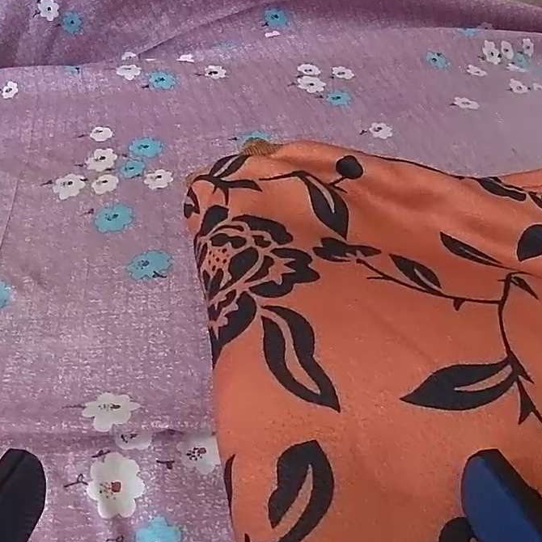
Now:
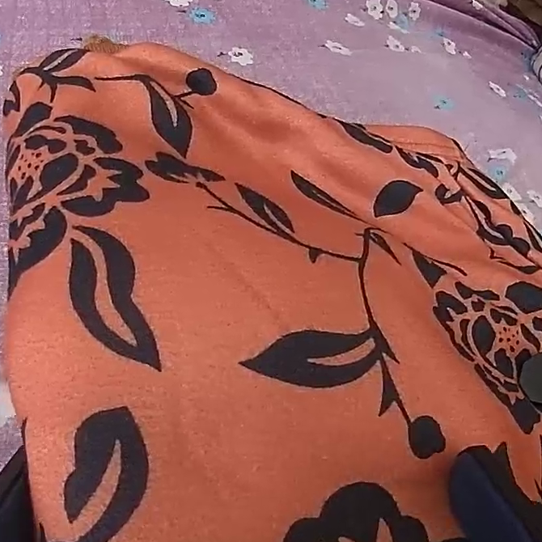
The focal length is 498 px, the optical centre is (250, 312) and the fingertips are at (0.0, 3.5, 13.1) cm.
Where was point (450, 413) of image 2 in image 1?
out of view
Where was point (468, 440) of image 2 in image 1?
out of view
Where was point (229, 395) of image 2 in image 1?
[394, 425]
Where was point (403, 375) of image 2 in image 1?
[538, 392]
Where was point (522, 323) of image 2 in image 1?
out of view
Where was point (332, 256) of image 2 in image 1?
[475, 302]
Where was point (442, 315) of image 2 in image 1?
out of view
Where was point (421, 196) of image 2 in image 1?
out of view
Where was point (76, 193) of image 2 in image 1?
[260, 280]
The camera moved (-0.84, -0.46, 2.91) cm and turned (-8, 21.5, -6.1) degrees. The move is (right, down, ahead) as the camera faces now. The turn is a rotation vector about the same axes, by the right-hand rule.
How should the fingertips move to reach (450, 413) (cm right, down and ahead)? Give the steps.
Same point in image 1: out of view, so can't triangulate
Depth by eye ≈ 11.3 cm
Right of the camera ≈ 4.9 cm
Down from the camera ≈ 2.5 cm
Offset = (right, down, depth) - fingertips = (4.9, 2.5, 11.3) - (0.0, 3.5, 13.1) = (4.9, -1.0, -1.8) cm
Is that point where the fingertips would close? maybe
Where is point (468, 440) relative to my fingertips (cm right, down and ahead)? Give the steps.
Same point in image 1: out of view, so can't triangulate
Depth by eye ≈ 11.1 cm
Right of the camera ≈ 5.4 cm
Down from the camera ≈ 3.1 cm
Offset = (right, down, depth) - fingertips = (5.4, 3.1, 11.1) - (0.0, 3.5, 13.1) = (5.4, -0.4, -2.0) cm
Is that point where the fingertips would close? no
